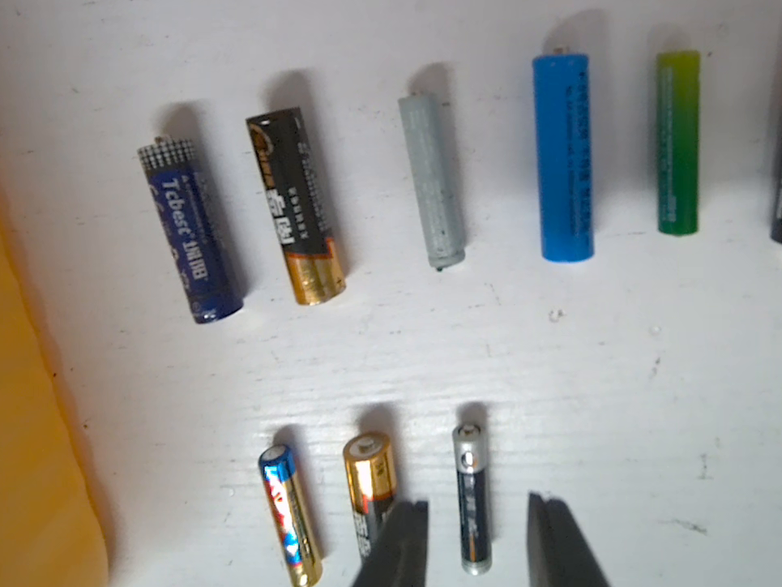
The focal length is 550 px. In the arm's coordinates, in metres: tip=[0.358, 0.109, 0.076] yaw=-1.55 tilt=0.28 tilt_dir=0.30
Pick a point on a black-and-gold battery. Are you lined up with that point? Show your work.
Black-and-gold battery: pixel (369, 456)
Spot straight below the gripper: (490, 359)
Offset right in the image ≈ -0.034 m
Offset up in the image ≈ -0.024 m
Image right, in the arm's axes = (cos(yaw), sin(yaw)) = (cos(-1.55), sin(-1.55)) = (0.021, -1.000)
Image up, in the arm's axes = (-sin(yaw), cos(yaw)) = (1.000, 0.021)
Move = offset right × image right + offset up × image up = -0.034 × (0.021, -1.000) + (-0.024) × (1.000, 0.021) = (-0.025, 0.033) m
New position = tip + move = (0.358, 0.109) + (-0.025, 0.033) = (0.333, 0.142) m
Length of the move = √((-0.025)² + 0.033²) = 0.041 m
Lined up (within 0.02 m)? 0.041 ≥ 0.02, so no
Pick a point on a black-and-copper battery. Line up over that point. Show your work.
Black-and-copper battery: pixel (284, 152)
Spot straight below the gripper: (490, 359)
Offset right in the image ≈ -0.052 m
Offset up in the image ≈ 0.056 m
Image right, in the arm's axes = (cos(yaw), sin(yaw)) = (cos(-1.55), sin(-1.55)) = (0.021, -1.000)
Image up, in the arm's axes = (-sin(yaw), cos(yaw)) = (1.000, 0.021)
Move = offset right × image right + offset up × image up = -0.052 × (0.021, -1.000) + 0.056 × (1.000, 0.021) = (0.055, 0.053) m
New position = tip + move = (0.358, 0.109) + (0.055, 0.053) = (0.413, 0.162) m
Length of the move = √(0.055² + 0.053²) = 0.076 m
Lined up already (within 0.02 m)? 0.076 ≥ 0.02, so no
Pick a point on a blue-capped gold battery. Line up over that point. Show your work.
Blue-capped gold battery: pixel (278, 466)
Spot straight below the gripper: (490, 359)
Offset right in the image ≈ -0.063 m
Offset up in the image ≈ -0.032 m
Image right, in the arm's axes = (cos(yaw), sin(yaw)) = (cos(-1.55), sin(-1.55)) = (0.021, -1.000)
Image up, in the arm's axes = (-sin(yaw), cos(yaw)) = (1.000, 0.021)
Move = offset right × image right + offset up × image up = -0.063 × (0.021, -1.000) + (-0.032) × (1.000, 0.021) = (-0.033, 0.062) m
New position = tip + move = (0.358, 0.109) + (-0.033, 0.062) = (0.325, 0.171) m
Length of the move = √((-0.033)² + 0.062²) = 0.070 m
Lined up already (within 0.02 m)? 0.070 ≥ 0.02, so no
